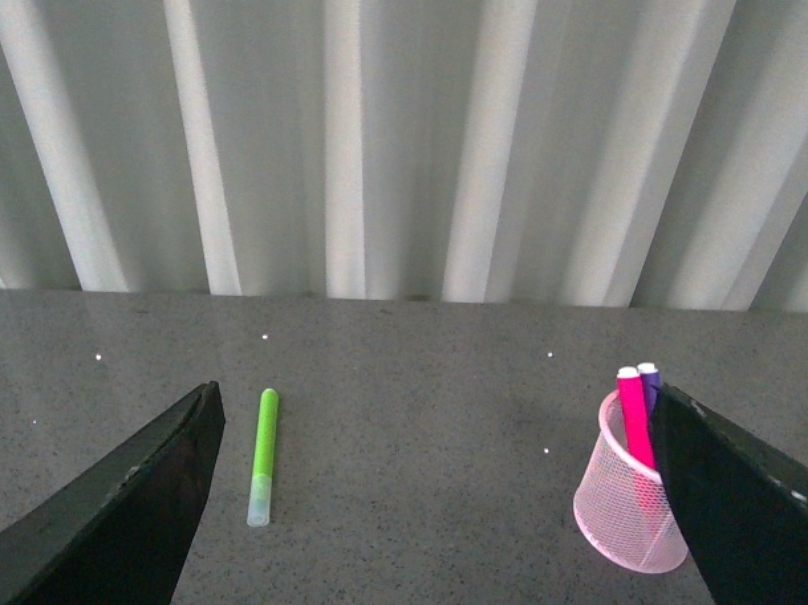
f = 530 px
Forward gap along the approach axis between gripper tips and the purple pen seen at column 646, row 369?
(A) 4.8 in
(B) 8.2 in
B
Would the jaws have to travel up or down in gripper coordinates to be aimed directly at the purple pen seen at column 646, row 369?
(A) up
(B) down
B
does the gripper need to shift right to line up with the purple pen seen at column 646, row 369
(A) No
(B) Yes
B
